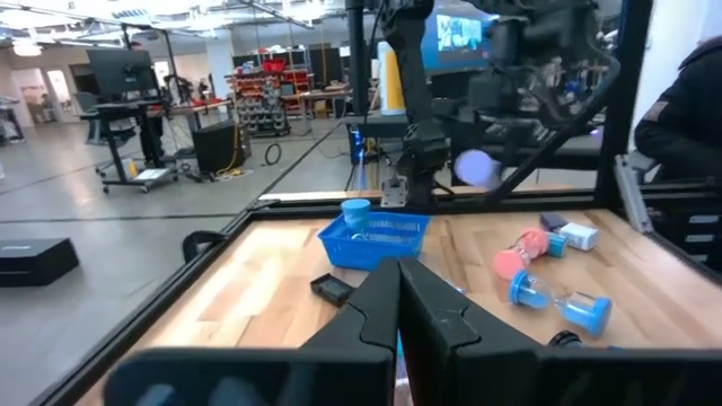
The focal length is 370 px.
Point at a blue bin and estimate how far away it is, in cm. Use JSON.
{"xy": [395, 232], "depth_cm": 62.4}
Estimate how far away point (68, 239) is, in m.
2.47
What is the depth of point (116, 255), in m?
2.63
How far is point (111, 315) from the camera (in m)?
1.95
